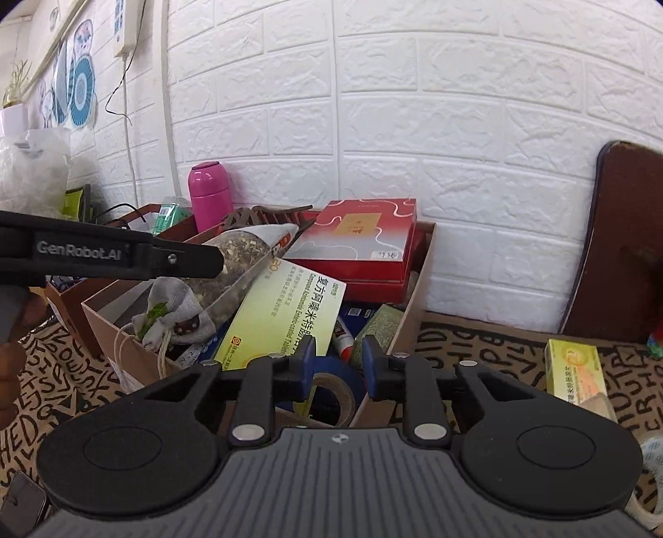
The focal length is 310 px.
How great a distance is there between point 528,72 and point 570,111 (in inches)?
2.58

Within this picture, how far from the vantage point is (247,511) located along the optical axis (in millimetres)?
35

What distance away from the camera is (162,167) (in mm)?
513

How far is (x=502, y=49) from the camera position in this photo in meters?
0.245

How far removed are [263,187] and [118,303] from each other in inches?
10.77

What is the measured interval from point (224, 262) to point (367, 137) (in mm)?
246

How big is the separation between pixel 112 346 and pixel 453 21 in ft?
1.559

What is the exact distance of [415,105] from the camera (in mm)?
318

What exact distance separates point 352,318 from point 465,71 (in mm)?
293

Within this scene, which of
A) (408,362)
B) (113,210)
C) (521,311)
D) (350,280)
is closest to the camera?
(408,362)

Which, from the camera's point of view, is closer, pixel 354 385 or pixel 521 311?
pixel 354 385

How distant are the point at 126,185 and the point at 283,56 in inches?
20.01

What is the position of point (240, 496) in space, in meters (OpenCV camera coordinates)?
(-0.016, 0.037, 0.038)

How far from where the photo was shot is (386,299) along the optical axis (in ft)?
0.810

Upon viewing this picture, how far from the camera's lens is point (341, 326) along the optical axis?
23.0 centimetres

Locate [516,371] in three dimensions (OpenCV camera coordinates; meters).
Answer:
(0.190, 0.112, 0.282)

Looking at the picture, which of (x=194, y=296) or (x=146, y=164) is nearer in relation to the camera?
(x=194, y=296)

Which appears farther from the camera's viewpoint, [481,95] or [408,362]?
[481,95]

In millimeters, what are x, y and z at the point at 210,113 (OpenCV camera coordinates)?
(-211, -251, 427)

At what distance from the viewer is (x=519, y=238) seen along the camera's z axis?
1.096 feet

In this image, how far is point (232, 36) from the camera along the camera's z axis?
1.153ft

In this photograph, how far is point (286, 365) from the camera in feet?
0.319

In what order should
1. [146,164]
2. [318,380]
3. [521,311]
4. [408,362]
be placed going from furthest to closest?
[146,164]
[521,311]
[318,380]
[408,362]
